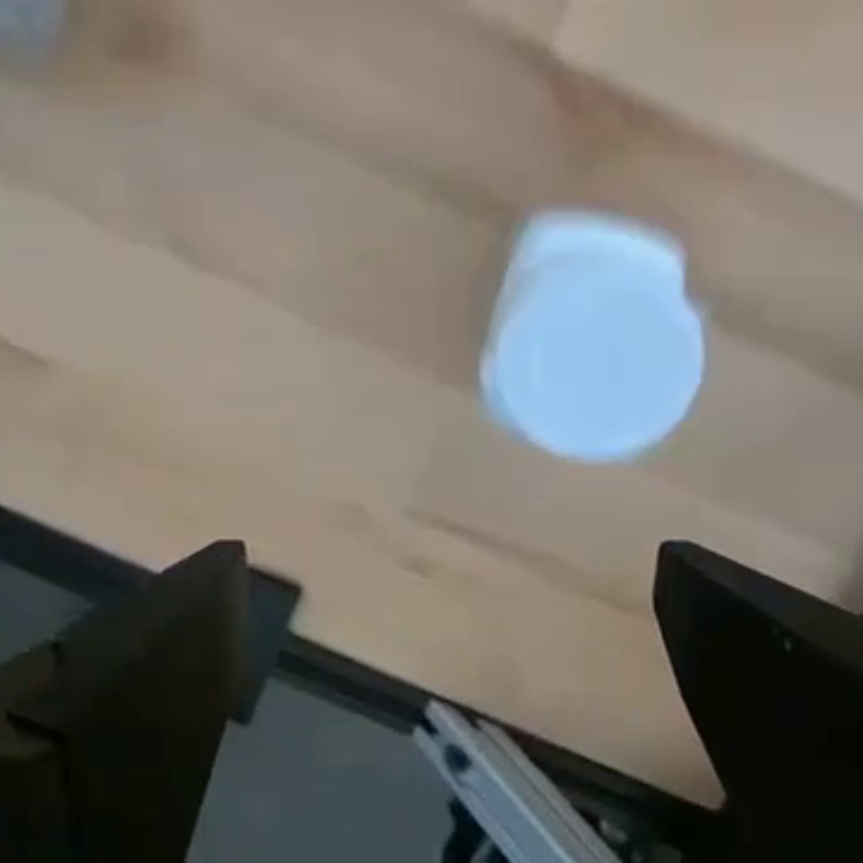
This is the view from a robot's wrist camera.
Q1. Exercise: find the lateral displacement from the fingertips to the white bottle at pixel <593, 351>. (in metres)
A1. Right 0.028 metres.

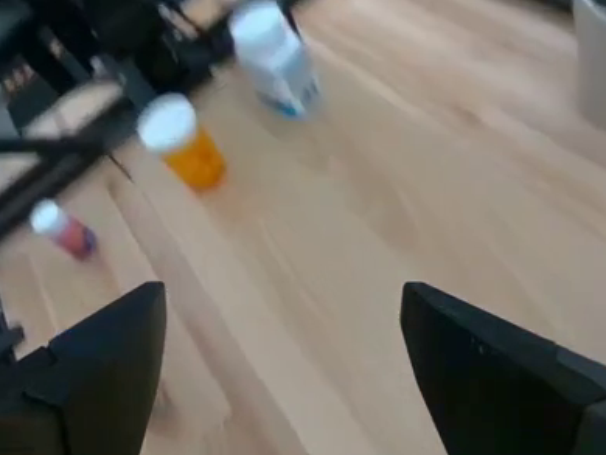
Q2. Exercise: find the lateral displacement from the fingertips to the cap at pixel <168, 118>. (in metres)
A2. Left 0.063 metres.

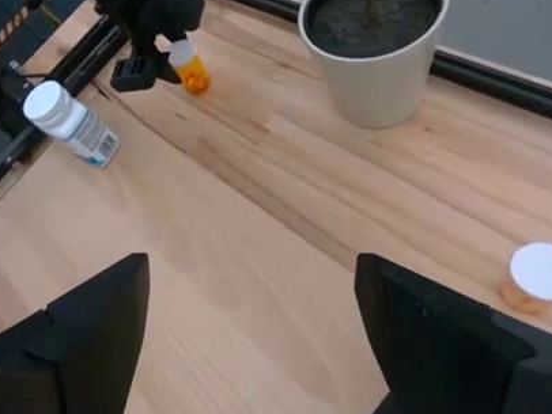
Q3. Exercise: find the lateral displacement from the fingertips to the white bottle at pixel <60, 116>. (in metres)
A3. Left 0.141 metres.

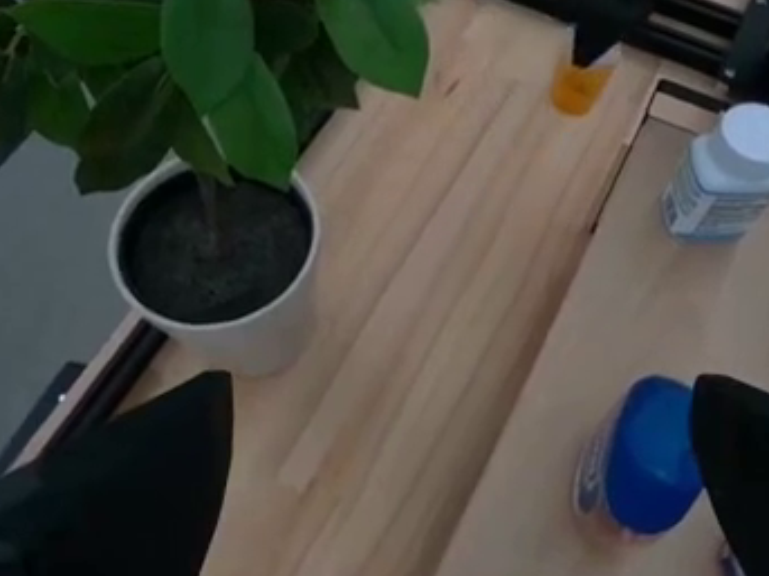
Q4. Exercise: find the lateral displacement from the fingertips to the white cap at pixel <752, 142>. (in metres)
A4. Right 0.167 metres.

